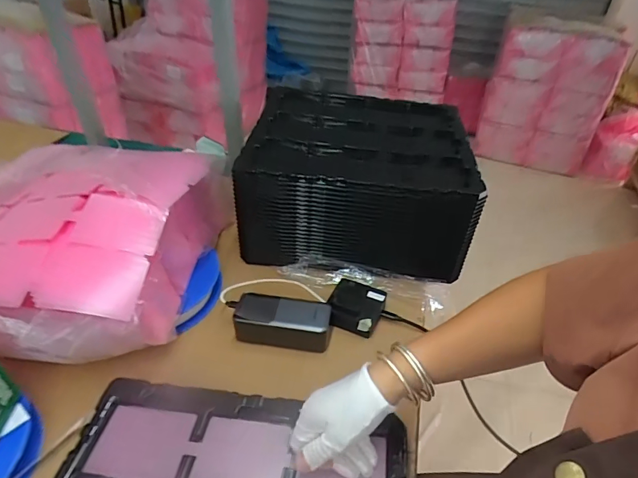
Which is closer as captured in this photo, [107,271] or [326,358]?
[107,271]

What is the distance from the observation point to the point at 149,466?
0.440m

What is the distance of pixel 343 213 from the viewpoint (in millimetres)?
646

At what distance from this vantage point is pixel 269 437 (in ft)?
1.520

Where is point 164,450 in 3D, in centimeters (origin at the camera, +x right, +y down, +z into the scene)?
(-15.7, 21.9, 45.0)

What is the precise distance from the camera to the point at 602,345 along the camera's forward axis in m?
0.292

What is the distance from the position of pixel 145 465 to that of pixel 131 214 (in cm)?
27.4

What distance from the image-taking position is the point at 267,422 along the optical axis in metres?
0.472

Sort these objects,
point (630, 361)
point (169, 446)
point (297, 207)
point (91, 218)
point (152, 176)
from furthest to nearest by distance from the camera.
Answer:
point (297, 207)
point (152, 176)
point (91, 218)
point (169, 446)
point (630, 361)

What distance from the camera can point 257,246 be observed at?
71.3 centimetres

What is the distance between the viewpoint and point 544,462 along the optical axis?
0.819 ft

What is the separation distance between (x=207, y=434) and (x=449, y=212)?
17.11 inches

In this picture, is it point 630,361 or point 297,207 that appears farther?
point 297,207

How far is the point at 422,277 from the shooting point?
27.86 inches

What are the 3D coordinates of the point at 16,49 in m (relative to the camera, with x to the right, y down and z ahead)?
(-1.030, -0.651, 1.532)

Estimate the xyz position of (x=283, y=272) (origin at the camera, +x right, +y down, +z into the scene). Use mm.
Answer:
(-57, 56, 709)

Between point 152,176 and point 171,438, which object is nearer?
point 171,438

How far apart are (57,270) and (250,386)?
0.292 m

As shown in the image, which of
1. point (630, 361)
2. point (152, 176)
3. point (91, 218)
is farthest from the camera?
point (152, 176)

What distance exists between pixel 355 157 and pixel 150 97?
190.7 cm

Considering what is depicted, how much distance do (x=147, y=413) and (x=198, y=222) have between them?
287 millimetres

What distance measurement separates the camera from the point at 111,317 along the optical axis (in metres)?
0.460

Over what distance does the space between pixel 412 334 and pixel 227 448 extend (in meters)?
0.300
